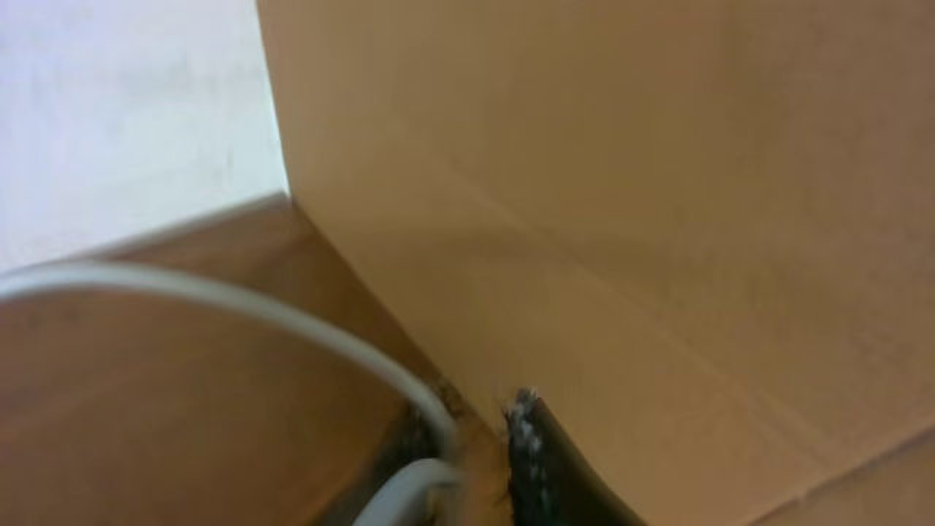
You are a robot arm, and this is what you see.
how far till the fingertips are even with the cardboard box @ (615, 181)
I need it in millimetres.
96 millimetres
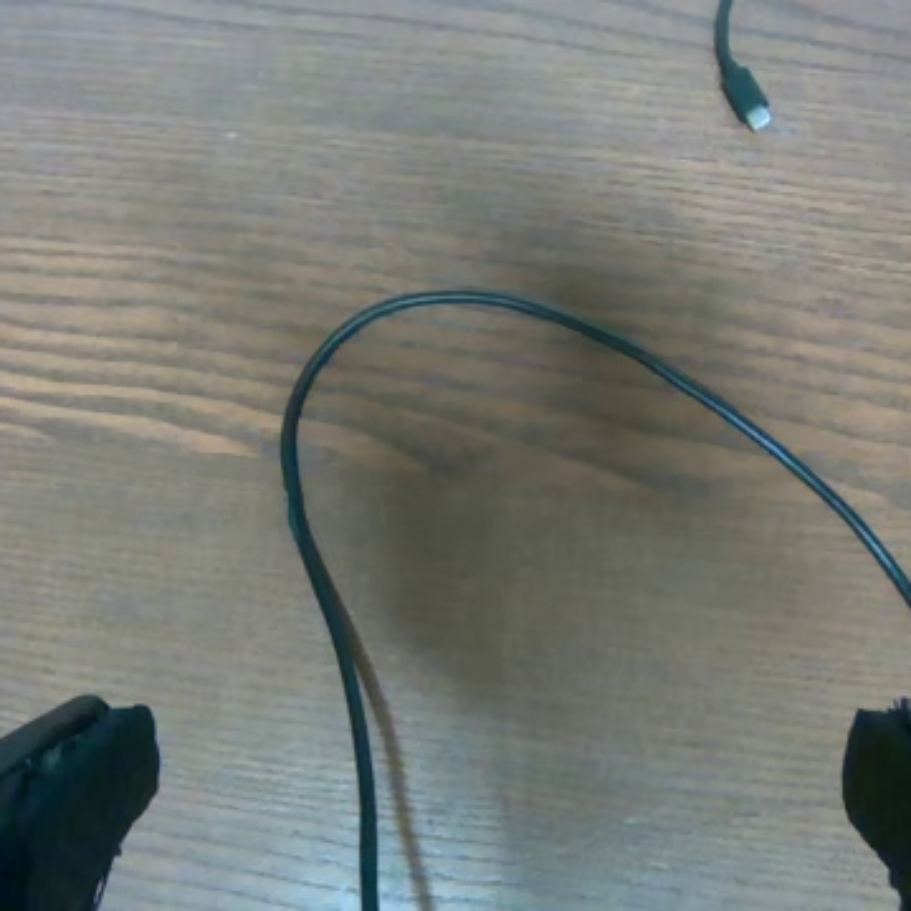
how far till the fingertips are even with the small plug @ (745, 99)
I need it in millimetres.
292 millimetres
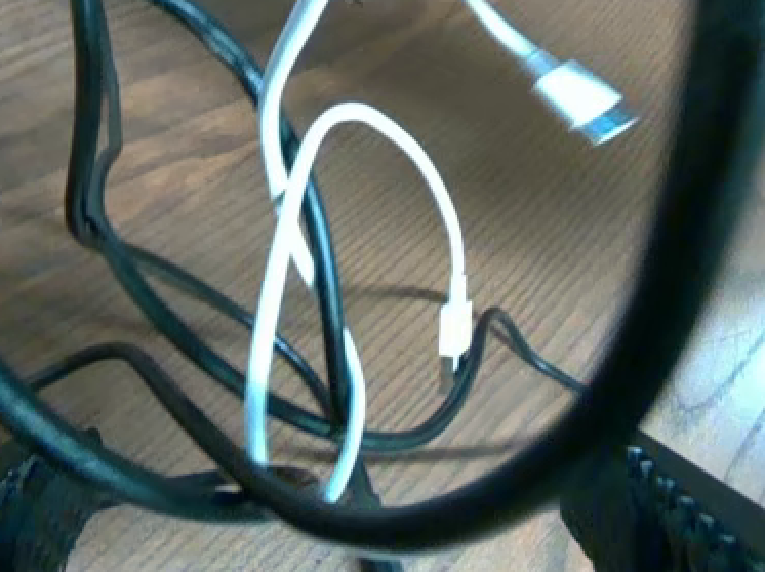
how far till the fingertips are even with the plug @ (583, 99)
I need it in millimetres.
306 millimetres
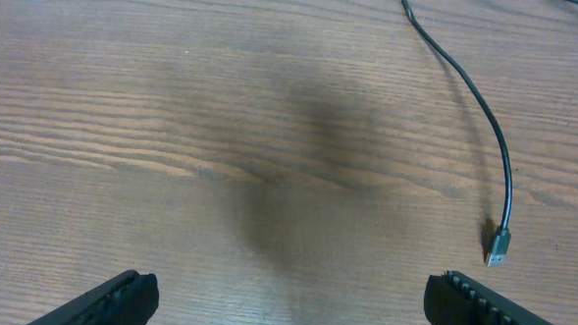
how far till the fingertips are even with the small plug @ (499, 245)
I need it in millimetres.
137 millimetres
